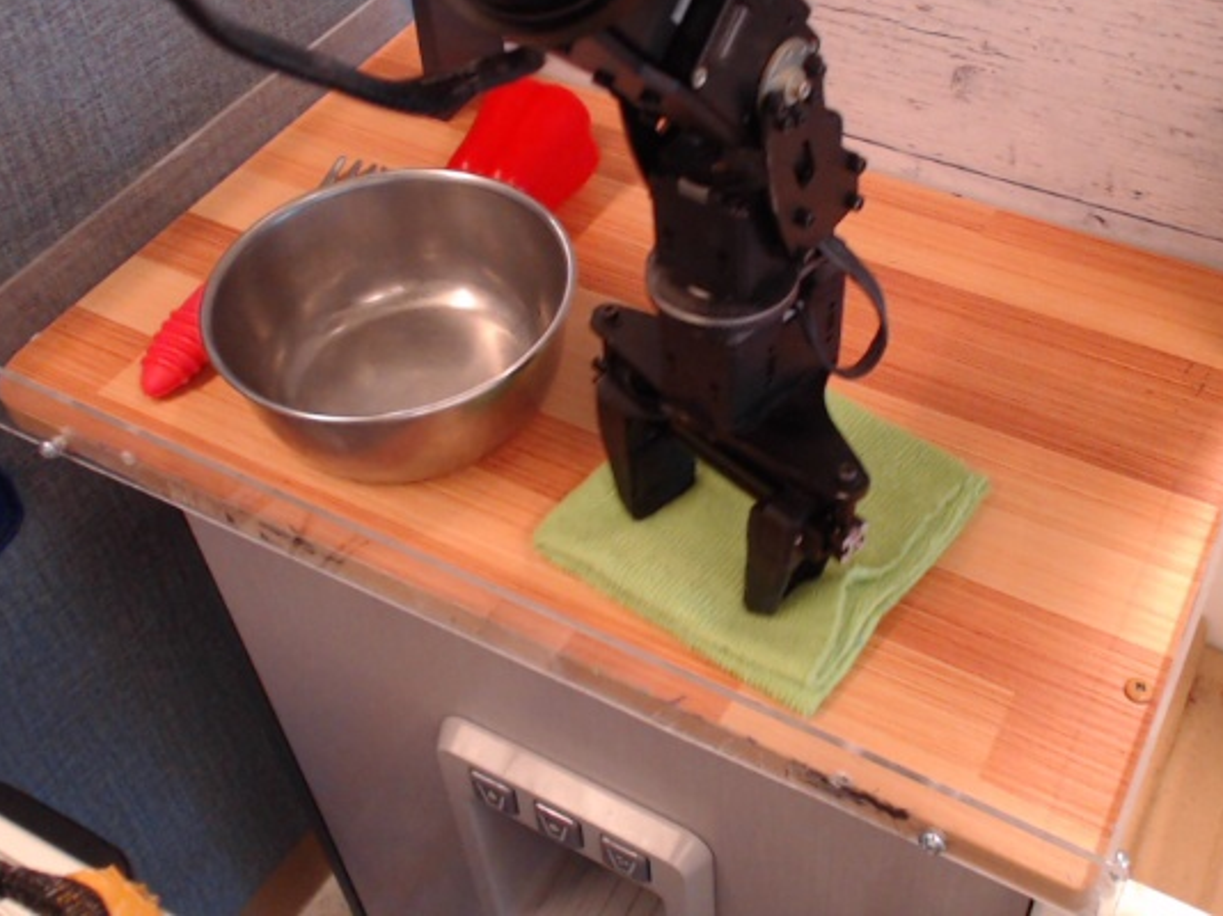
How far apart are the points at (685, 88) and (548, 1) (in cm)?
4.6
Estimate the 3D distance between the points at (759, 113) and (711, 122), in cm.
1.5
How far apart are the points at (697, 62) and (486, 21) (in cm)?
4.8
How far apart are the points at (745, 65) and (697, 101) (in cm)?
1.4
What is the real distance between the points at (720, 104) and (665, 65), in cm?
1.6
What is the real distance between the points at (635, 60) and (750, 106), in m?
0.036
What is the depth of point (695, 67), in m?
0.266
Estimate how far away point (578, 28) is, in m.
0.244
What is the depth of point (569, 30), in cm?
24.5
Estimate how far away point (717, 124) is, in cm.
28.3
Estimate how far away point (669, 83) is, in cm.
26.2
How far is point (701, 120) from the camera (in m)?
0.277
